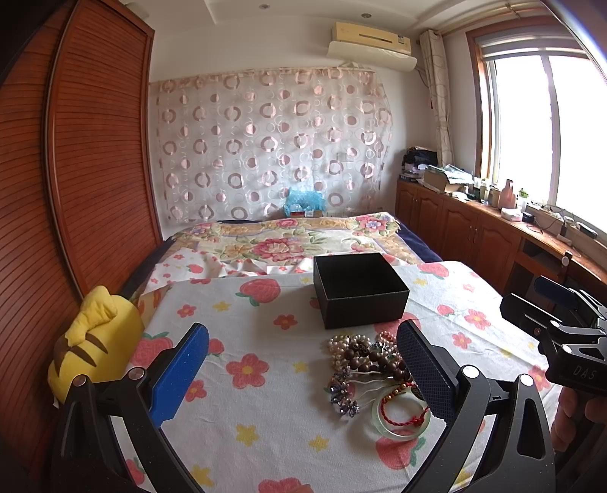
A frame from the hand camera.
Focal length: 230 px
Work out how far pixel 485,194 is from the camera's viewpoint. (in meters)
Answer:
Maybe 1.391 m.
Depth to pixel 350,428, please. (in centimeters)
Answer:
It's about 19.3 cm away.
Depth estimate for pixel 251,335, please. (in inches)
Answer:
Looks like 12.7 in.
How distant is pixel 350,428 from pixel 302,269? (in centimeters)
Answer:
Straight line: 81.4 cm.
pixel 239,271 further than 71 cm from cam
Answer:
yes
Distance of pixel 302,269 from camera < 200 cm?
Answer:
yes
